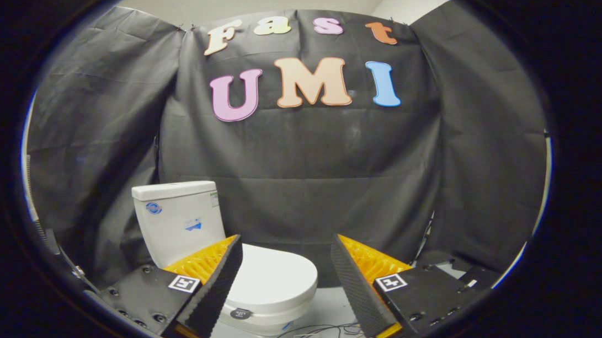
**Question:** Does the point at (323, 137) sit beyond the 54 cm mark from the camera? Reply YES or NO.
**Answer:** YES

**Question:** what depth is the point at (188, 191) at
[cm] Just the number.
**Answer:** 59

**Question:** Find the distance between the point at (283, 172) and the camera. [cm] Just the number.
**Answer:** 78

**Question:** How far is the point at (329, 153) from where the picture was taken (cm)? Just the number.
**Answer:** 75

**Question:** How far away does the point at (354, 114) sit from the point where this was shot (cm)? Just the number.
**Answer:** 72

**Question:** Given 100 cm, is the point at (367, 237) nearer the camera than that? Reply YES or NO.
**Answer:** YES

